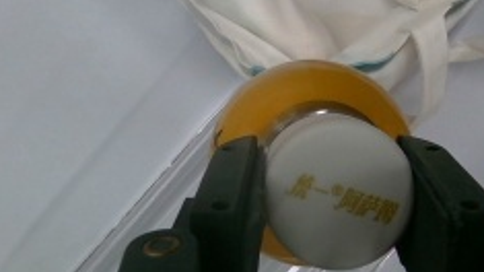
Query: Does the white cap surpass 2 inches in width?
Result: no
